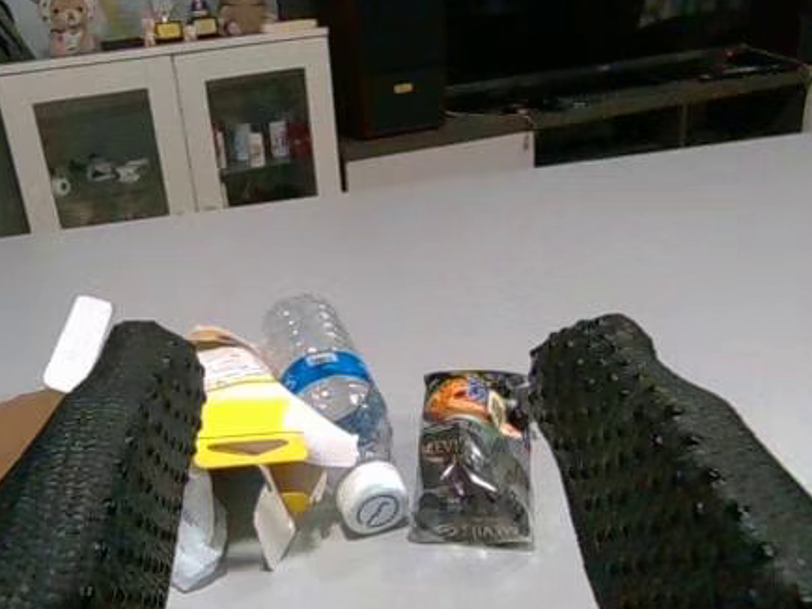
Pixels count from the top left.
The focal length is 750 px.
Q1. Would the dark snack packet @ x=476, y=456 go between two walls 0.03 m apart?
A1. no

Q2. What is the depth value of the dark snack packet @ x=476, y=456?
A2. 0.316 m

